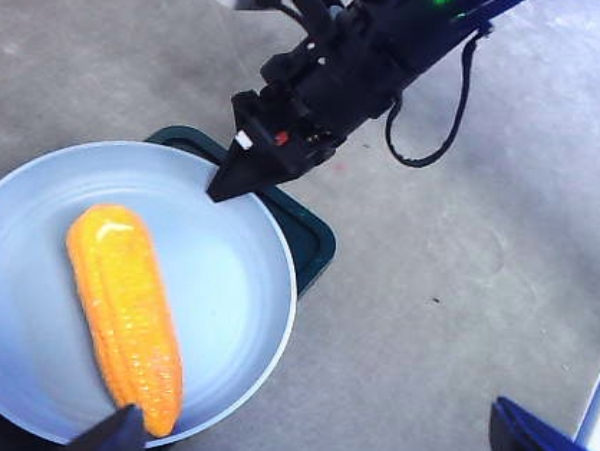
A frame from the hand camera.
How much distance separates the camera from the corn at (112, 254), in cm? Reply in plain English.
Seen from the camera, the corn at (112, 254) lies at a depth of 39.6 centimeters.
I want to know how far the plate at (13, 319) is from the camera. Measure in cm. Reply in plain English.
The camera is separated from the plate at (13, 319) by 39.0 centimeters.
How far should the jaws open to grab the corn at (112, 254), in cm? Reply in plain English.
The physical width of the corn at (112, 254) comes out to 4.6 centimeters.
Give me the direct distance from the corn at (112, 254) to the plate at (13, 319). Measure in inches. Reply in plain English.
The corn at (112, 254) and the plate at (13, 319) are 2.7 inches apart.
